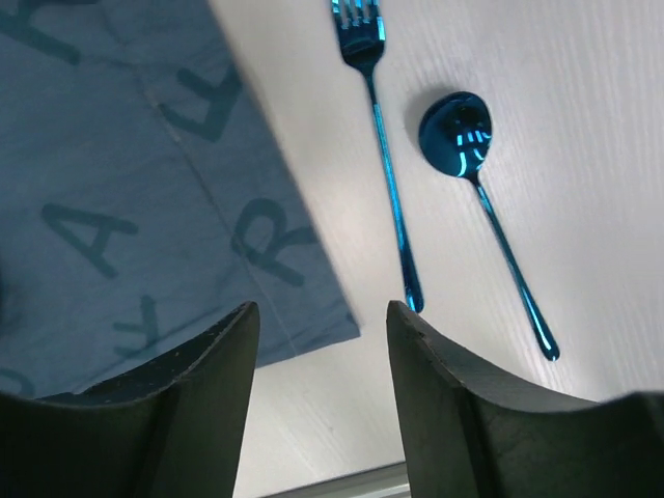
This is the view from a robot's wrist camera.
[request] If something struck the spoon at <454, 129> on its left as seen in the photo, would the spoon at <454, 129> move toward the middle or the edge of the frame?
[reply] the edge
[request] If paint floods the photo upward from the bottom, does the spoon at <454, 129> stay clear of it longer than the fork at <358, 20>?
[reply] no
